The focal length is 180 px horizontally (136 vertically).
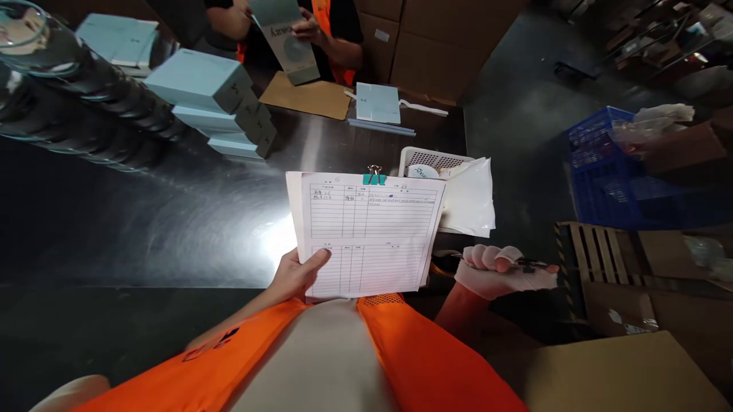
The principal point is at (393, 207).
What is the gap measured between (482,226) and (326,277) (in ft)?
1.594

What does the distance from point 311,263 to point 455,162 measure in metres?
0.666

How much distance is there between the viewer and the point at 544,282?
0.727 feet

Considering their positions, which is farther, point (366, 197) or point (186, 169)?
point (186, 169)

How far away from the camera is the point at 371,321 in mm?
240

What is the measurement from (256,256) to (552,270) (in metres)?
0.741

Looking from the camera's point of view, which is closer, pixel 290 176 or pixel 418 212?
pixel 290 176

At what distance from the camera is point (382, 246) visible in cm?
31.9

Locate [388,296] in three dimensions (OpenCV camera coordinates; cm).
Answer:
(-1.0, 22.8, 35.0)

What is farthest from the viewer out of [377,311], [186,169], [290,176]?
[186,169]

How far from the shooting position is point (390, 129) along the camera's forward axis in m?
0.796

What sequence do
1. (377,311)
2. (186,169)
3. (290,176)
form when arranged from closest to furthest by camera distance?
(290,176)
(377,311)
(186,169)

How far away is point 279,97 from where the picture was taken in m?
0.742

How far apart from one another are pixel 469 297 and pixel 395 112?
974 mm

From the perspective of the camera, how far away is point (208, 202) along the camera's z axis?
1.979 ft

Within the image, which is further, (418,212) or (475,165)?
(475,165)

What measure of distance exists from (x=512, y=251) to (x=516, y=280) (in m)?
0.049

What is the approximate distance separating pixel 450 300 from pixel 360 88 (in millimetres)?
1127

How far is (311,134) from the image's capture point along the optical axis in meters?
2.425

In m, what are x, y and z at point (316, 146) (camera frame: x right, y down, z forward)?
(-1.127, -1.184, 2.645)

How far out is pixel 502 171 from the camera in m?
1.910

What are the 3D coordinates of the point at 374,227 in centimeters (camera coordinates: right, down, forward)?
(-3.2, 4.5, 30.2)

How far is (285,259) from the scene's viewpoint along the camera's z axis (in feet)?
0.957
